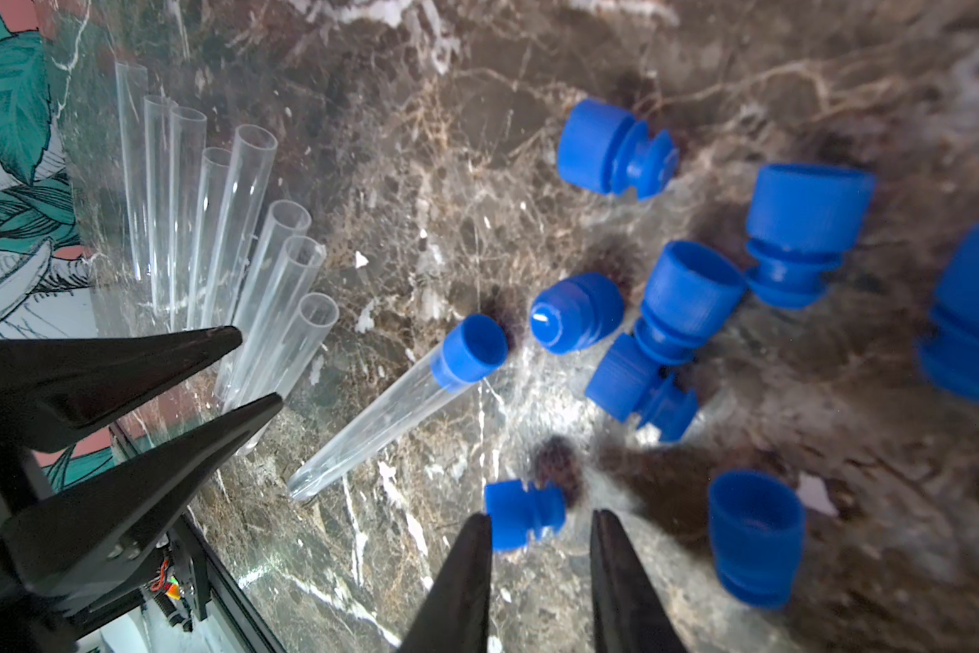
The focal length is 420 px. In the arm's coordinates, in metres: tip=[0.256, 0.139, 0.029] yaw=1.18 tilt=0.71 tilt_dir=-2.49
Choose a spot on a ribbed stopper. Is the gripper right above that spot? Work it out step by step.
Ribbed stopper: pixel (524, 514)
Where the gripper would land: (582, 489)
Gap right in the image ≈ -0.010 m
Gap up in the image ≈ -0.004 m
Image right, in the arm's axes = (cos(yaw), sin(yaw)) = (cos(1.18), sin(1.18)) = (0.381, 0.925)
Image up, in the arm's axes = (-sin(yaw), cos(yaw)) = (-0.925, 0.381)
Move = gap right × image right + gap up × image up = -0.010 × (0.381, 0.925) + (-0.004) × (-0.925, 0.381) = (0.000, -0.011) m
Goal = tip + move = (0.256, 0.139) + (0.000, -0.011) = (0.256, 0.128) m
Length of the move = √(0.000² + (-0.011)²) = 0.011 m
Lined up (within 0.02 m)? 0.011 < 0.02, so yes
